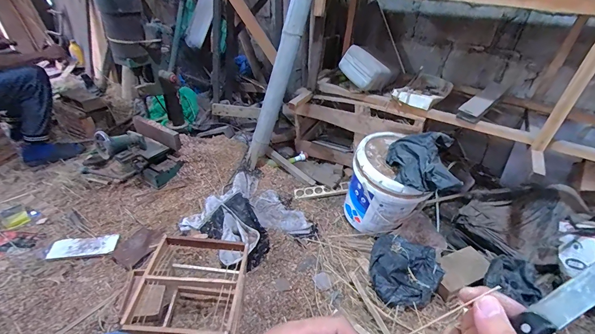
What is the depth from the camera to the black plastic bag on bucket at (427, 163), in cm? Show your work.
Edges: (389, 145), (462, 185)
Real span parallel to the image plane ≈ 27.1 cm
Apparent span = sqrt((462 - 389)^2 + (185 - 145)^2) = 83 px
Focal length ≈ 290 px
Depth = focal length * real span / apparent span = 290 * 27.1 / 83 = 94.7 cm
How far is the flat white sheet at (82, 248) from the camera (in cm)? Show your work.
Edges: (49, 250), (116, 243)
Real span parallel to the image plane ≈ 24.5 cm
Apparent span = sqrt((116 - 49)^2 + (250 - 243)^2) = 67 px
Depth = focal length * real span / apparent span = 290 * 24.5 / 67 = 106.0 cm
